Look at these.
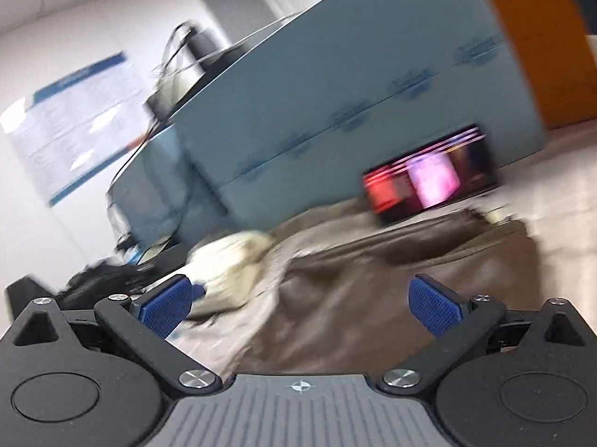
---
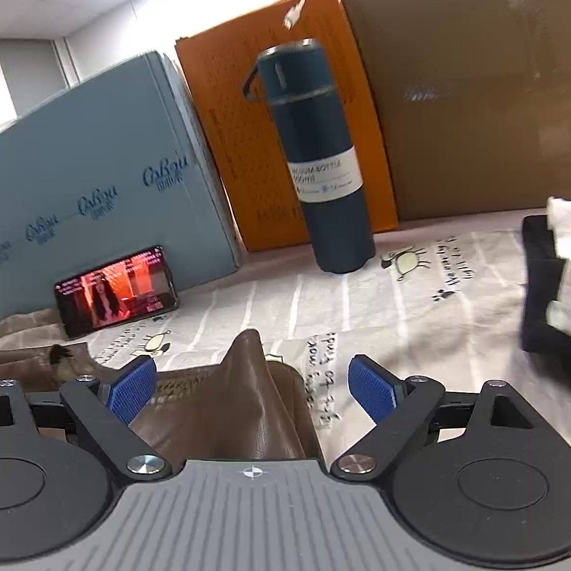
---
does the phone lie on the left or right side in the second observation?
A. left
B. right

A.

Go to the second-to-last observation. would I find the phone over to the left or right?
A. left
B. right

B.

